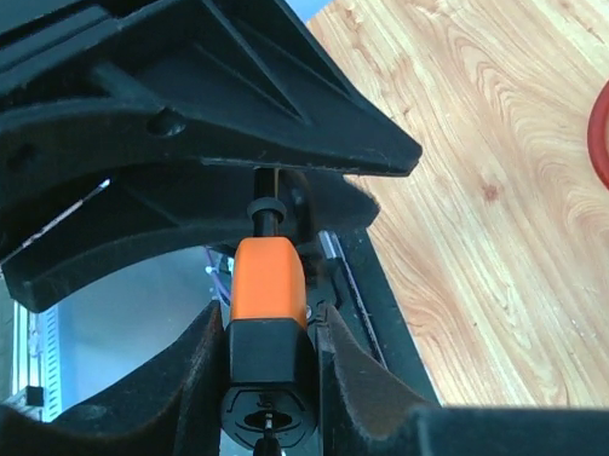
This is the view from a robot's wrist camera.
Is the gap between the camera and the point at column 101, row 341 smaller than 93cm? Yes.
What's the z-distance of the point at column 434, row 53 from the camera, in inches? 21.0in, roughly.
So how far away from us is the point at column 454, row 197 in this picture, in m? That's 0.465m.
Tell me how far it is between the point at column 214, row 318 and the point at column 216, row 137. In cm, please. It comes to 4.6cm.
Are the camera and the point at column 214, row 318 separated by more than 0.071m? Yes.
